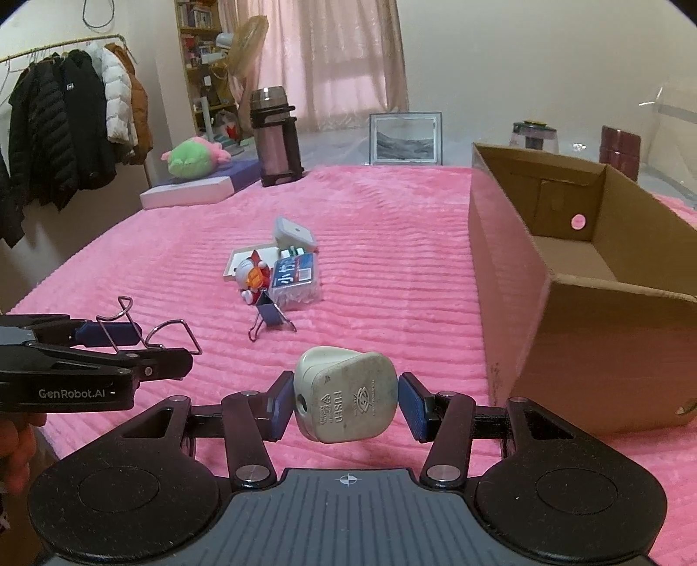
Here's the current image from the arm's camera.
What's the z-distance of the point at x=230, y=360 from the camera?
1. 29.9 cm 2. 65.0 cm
1
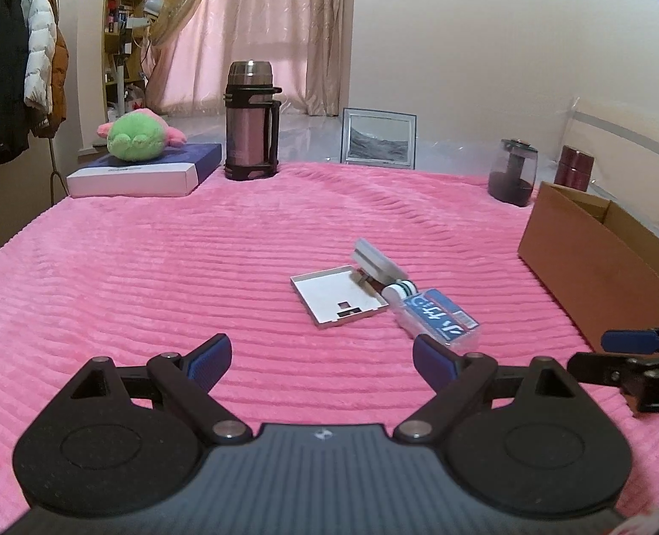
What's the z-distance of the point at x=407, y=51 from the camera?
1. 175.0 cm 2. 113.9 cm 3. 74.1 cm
2
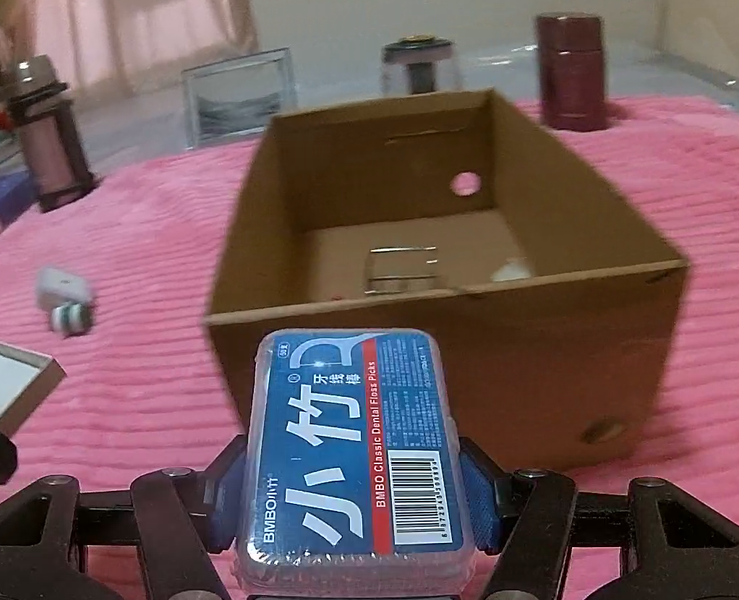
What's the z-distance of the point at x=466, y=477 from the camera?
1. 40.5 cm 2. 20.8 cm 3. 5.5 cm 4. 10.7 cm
4
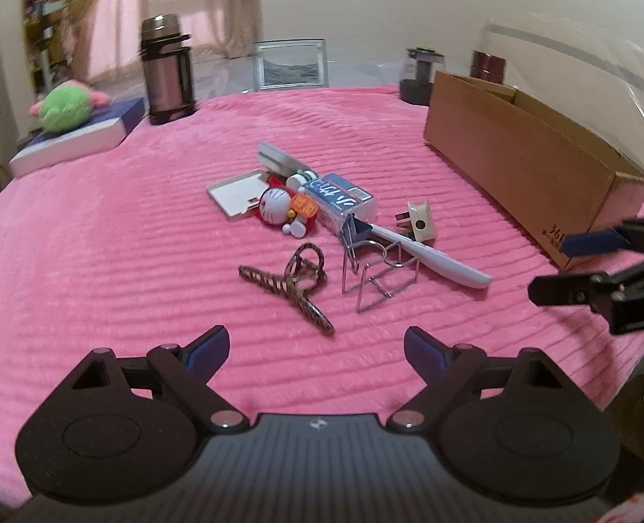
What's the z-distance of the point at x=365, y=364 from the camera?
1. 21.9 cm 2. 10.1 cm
1
